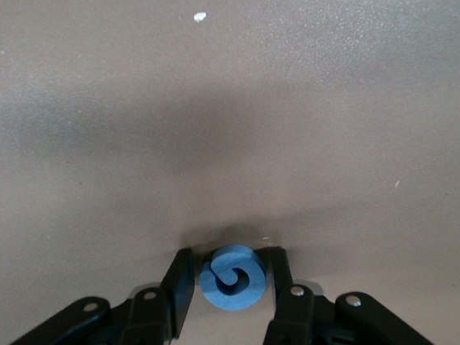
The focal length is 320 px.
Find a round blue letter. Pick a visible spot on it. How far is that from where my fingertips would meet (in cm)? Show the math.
Where the fingertips would meet: pixel (232, 265), depth ≈ 16.4 cm
Round blue letter: pixel (233, 280), depth ≈ 15.1 cm
Ahead = object depth − fingertip depth = 15.1 − 16.4 = -1.3 cm
Right of the fingertips ≈ 0.1 cm
Down from the fingertips ≈ 0.3 cm
Straight-line distance = √(ahead² + right² + down²) = √((-1.3)² + 0.1² + 0.3²) = 1.3 cm
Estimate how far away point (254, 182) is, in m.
0.146
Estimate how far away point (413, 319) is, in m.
0.168
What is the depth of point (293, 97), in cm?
13.8
